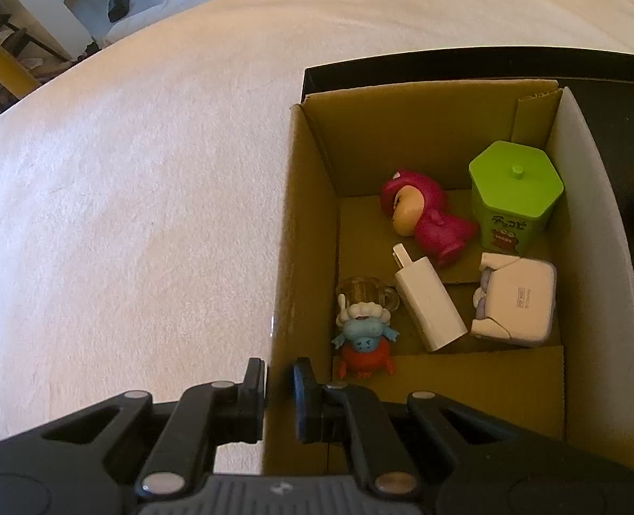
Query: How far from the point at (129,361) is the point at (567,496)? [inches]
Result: ~11.6 in
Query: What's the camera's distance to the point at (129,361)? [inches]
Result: ~10.7 in
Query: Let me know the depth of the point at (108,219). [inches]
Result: ~13.5 in
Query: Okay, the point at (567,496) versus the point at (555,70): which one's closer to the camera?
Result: the point at (567,496)
